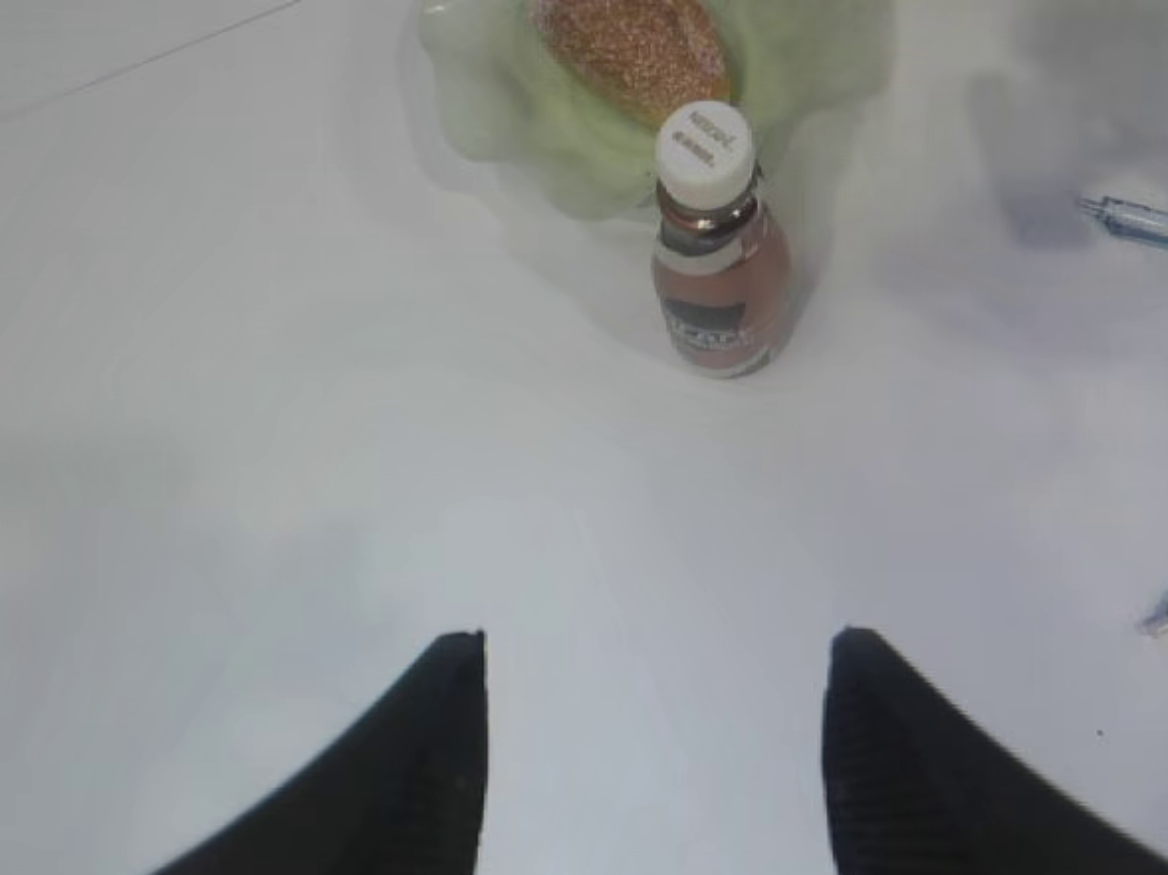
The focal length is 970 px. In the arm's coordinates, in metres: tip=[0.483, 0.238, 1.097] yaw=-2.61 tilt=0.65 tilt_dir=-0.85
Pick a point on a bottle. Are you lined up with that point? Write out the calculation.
Bottle: at (720, 258)
Where the gripper would land if it went straight down: (746, 709)
Gap right in the image ~ -0.002 m
Gap up in the image ~ 0.159 m
Image right, in the arm's axes = (cos(yaw), sin(yaw)) = (cos(-2.61), sin(-2.61)) = (-0.862, -0.507)
Image up, in the arm's axes = (-sin(yaw), cos(yaw)) = (0.507, -0.862)
Move = gap right * image right + gap up * image up = -0.002 * (-0.862, -0.507) + 0.159 * (0.507, -0.862) = (0.082, -0.136) m
New position = tip + move = (0.483, 0.238) + (0.082, -0.136) = (0.565, 0.102) m
Length of the move = sqrt(0.082**2 + (-0.136)**2) = 0.159 m
Lined up (within 0.02 m)? 0.159 >= 0.02, so no
